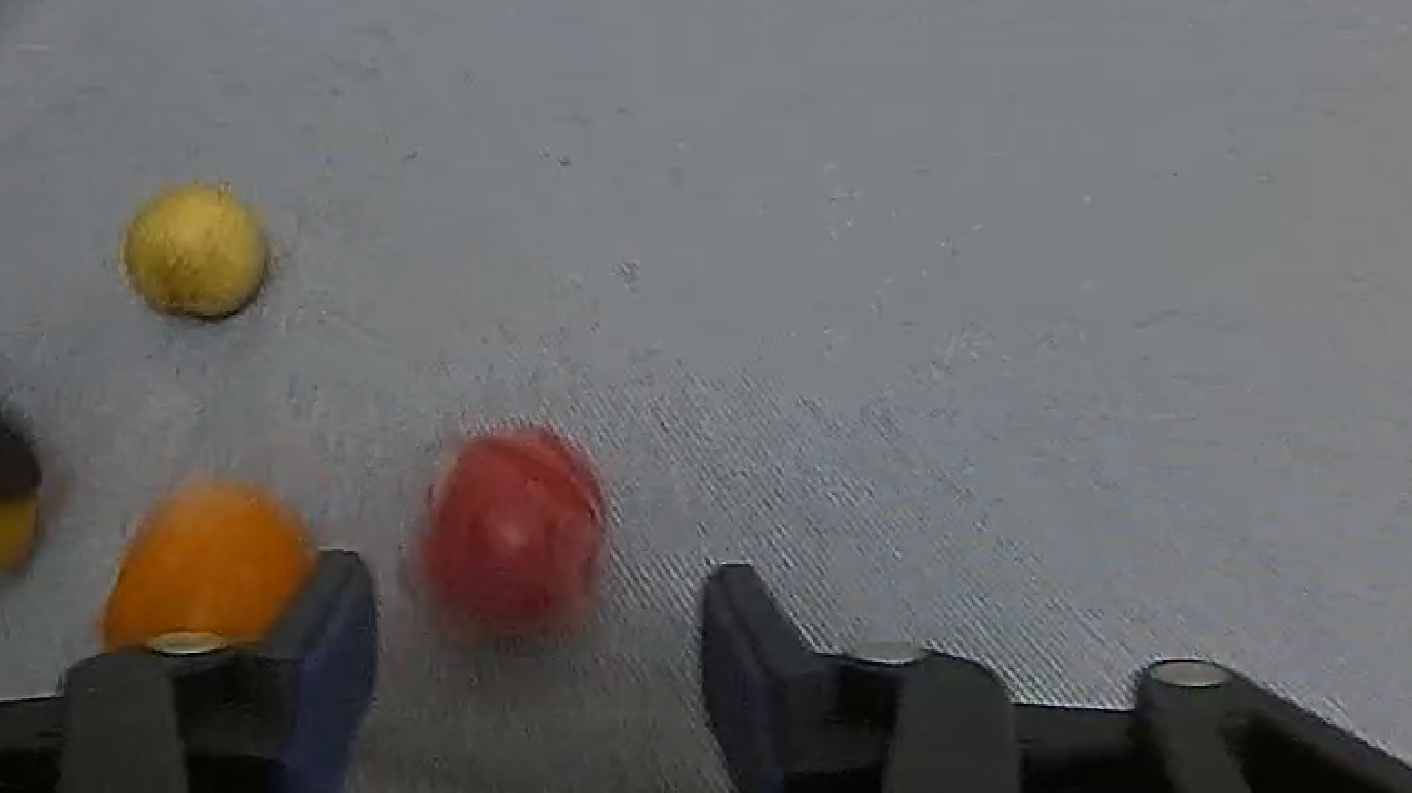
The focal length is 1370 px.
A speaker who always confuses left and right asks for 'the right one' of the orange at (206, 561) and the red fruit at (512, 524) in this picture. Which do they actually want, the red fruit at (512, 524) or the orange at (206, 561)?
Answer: the orange
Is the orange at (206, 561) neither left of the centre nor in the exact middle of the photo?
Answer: no
